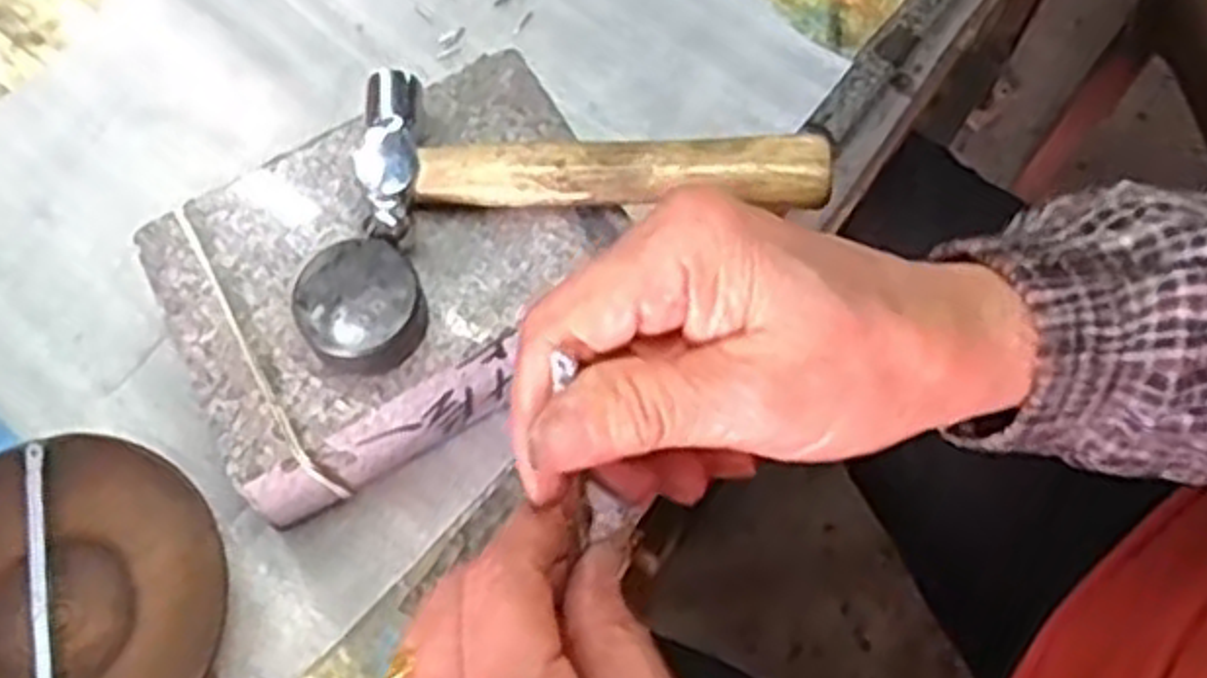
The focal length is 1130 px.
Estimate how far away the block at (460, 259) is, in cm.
39.8
